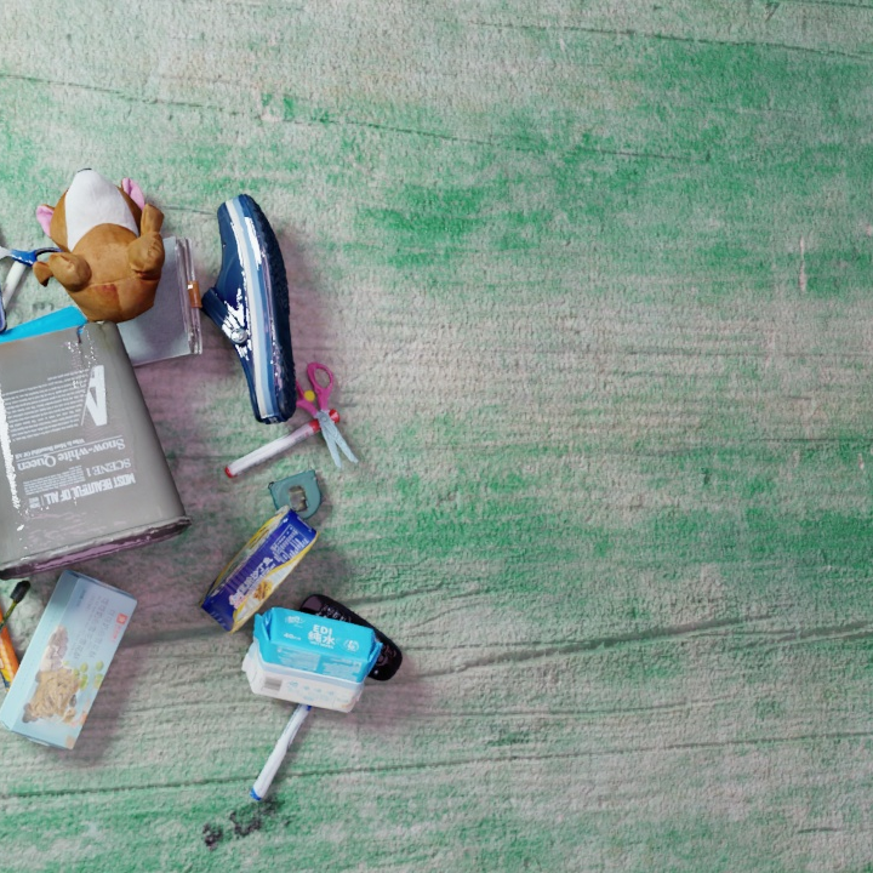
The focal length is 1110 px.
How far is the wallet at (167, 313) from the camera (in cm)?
121.2
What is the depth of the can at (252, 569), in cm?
121.6
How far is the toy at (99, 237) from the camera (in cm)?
114.6
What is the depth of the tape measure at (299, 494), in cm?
125.6
